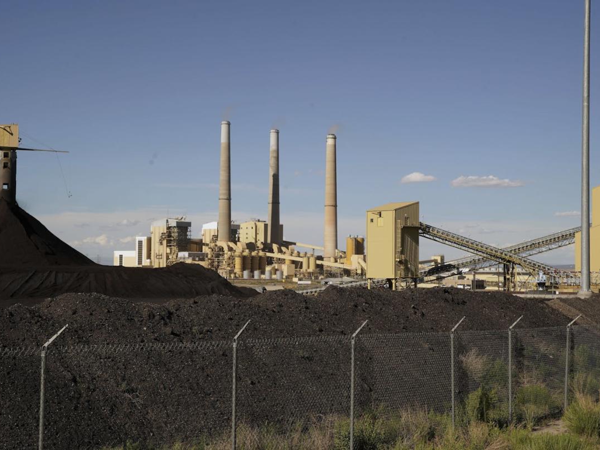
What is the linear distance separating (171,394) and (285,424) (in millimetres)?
2060

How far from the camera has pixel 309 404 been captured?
13.2 m

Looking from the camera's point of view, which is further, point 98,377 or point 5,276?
point 5,276

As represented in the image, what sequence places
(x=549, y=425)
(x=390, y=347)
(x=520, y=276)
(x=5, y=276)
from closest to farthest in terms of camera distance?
(x=549, y=425) → (x=390, y=347) → (x=5, y=276) → (x=520, y=276)

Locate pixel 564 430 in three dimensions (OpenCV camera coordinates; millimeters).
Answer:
(5015, 3901, 13385)

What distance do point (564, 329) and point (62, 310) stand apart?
11.0 meters

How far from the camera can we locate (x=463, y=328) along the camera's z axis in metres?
22.7

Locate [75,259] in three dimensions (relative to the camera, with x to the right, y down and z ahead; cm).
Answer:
(-1688, 262, 5234)

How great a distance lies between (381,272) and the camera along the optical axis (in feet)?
160

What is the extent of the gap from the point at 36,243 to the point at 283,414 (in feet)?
140

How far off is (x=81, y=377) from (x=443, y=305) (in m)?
15.2

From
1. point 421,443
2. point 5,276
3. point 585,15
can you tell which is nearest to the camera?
point 421,443

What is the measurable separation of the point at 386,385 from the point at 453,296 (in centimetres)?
1192

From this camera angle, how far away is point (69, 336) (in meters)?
13.9

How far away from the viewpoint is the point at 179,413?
11.8m

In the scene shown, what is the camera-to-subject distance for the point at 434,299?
2523cm

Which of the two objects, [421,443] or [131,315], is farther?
[131,315]

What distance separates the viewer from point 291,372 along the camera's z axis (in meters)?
14.0

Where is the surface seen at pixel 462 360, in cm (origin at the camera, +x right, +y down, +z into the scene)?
(390, 326, 1689)

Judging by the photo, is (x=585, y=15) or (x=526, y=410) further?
(x=585, y=15)

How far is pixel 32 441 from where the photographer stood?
34.0 ft

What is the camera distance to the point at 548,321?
26.1 m

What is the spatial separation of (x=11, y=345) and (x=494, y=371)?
34.3ft
